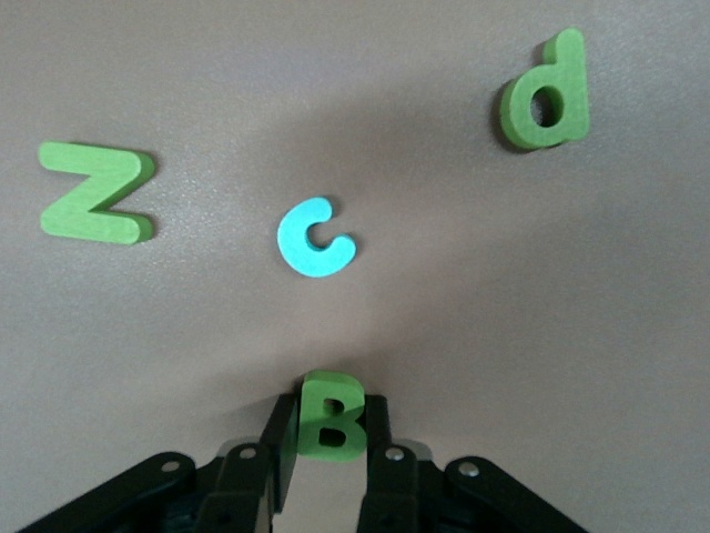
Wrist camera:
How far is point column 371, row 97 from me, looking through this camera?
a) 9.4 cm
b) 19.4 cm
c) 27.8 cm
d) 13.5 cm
d
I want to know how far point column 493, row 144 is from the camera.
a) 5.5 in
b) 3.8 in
a
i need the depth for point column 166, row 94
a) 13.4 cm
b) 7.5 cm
a
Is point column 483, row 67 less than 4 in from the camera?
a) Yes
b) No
b
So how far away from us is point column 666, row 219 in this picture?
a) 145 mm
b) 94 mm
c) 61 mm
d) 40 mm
a
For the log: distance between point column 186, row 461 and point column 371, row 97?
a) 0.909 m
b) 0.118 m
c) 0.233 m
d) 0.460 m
b
